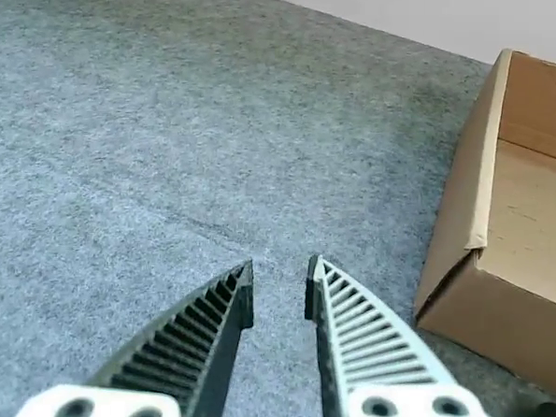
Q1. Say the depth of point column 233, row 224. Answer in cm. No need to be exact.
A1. 23 cm, roughly.

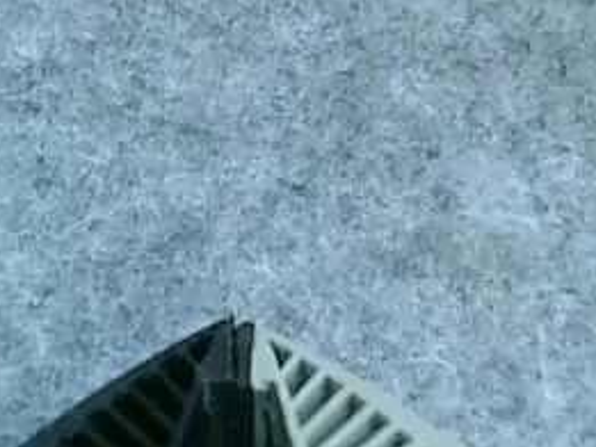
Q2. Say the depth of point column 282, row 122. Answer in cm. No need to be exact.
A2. 13 cm, roughly.

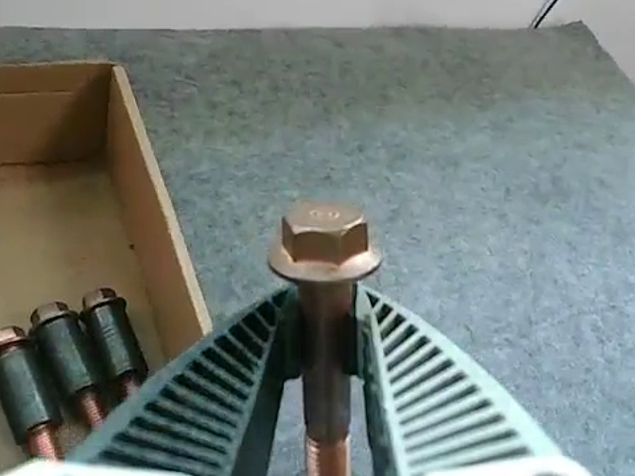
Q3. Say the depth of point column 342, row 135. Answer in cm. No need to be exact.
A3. 39 cm, roughly.

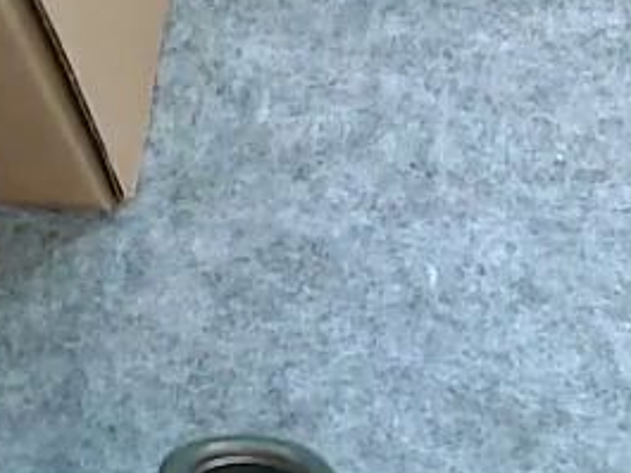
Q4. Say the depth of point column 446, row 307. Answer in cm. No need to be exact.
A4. 19 cm, roughly.

